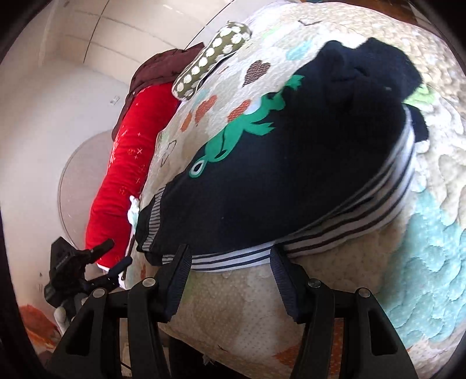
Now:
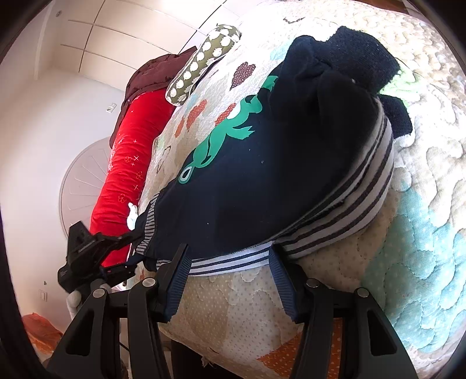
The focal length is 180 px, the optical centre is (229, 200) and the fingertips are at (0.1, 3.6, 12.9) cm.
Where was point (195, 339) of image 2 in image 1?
[202, 337]
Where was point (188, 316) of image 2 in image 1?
[197, 313]
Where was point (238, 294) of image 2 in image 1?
[255, 290]
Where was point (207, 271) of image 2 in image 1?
[220, 266]
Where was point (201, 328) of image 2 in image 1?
[211, 325]
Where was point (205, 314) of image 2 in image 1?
[217, 311]
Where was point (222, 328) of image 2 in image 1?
[235, 325]
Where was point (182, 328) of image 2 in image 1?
[188, 325]
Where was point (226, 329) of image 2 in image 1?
[240, 326]
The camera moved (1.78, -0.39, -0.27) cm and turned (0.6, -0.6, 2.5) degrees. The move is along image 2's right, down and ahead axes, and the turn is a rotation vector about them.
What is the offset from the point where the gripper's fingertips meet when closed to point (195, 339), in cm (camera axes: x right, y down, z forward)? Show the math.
Same point in image 1: (202, 337)
Lens distortion: too large to triangulate
Depth by eye ≈ 16.5 cm
Right of the camera ≈ -4.1 cm
Down from the camera ≈ 16.7 cm
From the fingertips = (right, down, depth) − fingertips = (-4.1, 16.7, 16.5) − (0.1, 3.6, 12.9) = (-4.2, 13.1, 3.6) cm
Between the fingers? no
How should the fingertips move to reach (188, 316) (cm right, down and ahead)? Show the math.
Same point in image 1: (197, 313)
Lens distortion: too large to triangulate
Depth by eye ≈ 17.5 cm
Right of the camera ≈ -4.8 cm
Down from the camera ≈ 13.6 cm
From the fingertips = (right, down, depth) − fingertips = (-4.8, 13.6, 17.5) − (0.1, 3.6, 12.9) = (-4.9, 10.0, 4.6) cm
Between the fingers? no
